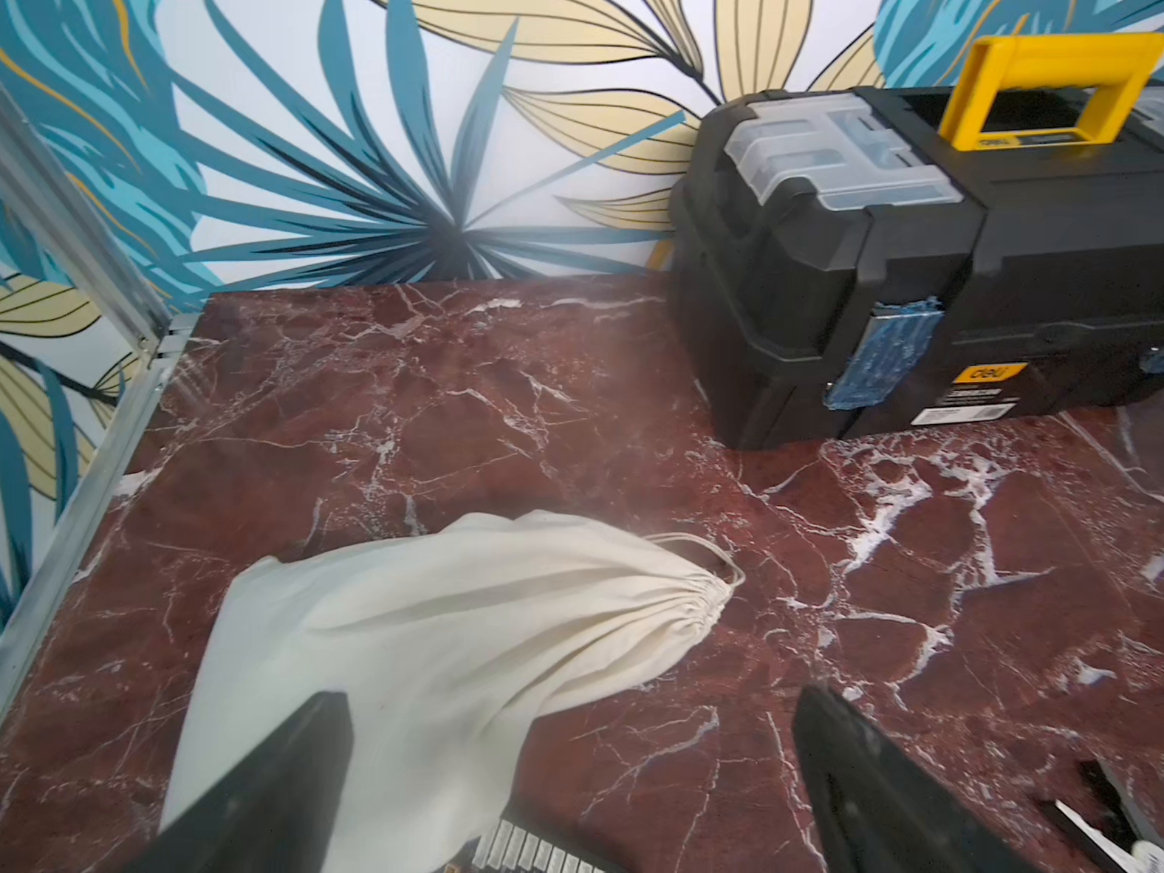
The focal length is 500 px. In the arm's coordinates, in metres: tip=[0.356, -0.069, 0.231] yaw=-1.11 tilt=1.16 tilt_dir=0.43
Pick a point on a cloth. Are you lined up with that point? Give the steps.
Cloth: pixel (470, 628)
Going straight down, the gripper lands at: (546, 809)
Offset right in the image ≈ -0.036 m
Offset up in the image ≈ 0.051 m
Image right, in the arm's axes = (cos(yaw), sin(yaw)) = (cos(-1.11), sin(-1.11)) = (0.445, -0.896)
Image up, in the arm's axes = (-sin(yaw), cos(yaw)) = (0.896, 0.445)
Move = offset right · image right + offset up · image up = -0.036 · (0.445, -0.896) + 0.051 · (0.896, 0.445) = (0.030, 0.055) m
Goal = tip + move = (0.356, -0.069) + (0.030, 0.055) = (0.386, -0.014) m
Length of the move = √(0.030² + 0.055²) = 0.063 m
Lined up (within 0.02 m)? 0.063 ≥ 0.02, so no
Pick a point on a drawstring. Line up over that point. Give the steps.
Drawstring: pixel (716, 551)
Going straight down, the gripper lands at: (546, 809)
Offset right in the image ≈ 0.117 m
Offset up in the image ≈ 0.139 m
Image right, in the arm's axes = (cos(yaw), sin(yaw)) = (cos(-1.11), sin(-1.11)) = (0.445, -0.896)
Image up, in the arm's axes = (-sin(yaw), cos(yaw)) = (0.896, 0.445)
Move = offset right · image right + offset up · image up = 0.117 · (0.445, -0.896) + 0.139 · (0.896, 0.445) = (0.177, -0.043) m
Goal = tip + move = (0.356, -0.069) + (0.177, -0.043) = (0.533, -0.112) m
Length of the move = √(0.177² + (-0.043)²) = 0.182 m
Already lined up (within 0.02 m)? 0.182 ≥ 0.02, so no
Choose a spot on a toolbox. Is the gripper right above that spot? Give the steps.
Toolbox: pixel (1002, 247)
Going straight down, the gripper lands at: (546, 809)
Offset right in the image ≈ 0.244 m
Offset up in the image ≈ 0.227 m
Image right, in the arm's axes = (cos(yaw), sin(yaw)) = (cos(-1.11), sin(-1.11)) = (0.445, -0.896)
Image up, in the arm's axes = (-sin(yaw), cos(yaw)) = (0.896, 0.445)
Move = offset right · image right + offset up · image up = 0.244 · (0.445, -0.896) + 0.227 · (0.896, 0.445) = (0.312, -0.118) m
Goal = tip + move = (0.356, -0.069) + (0.312, -0.118) = (0.668, -0.187) m
Length of the move = √(0.312² + (-0.118)²) = 0.334 m
Lined up (within 0.02 m)? 0.334 ≥ 0.02, so no
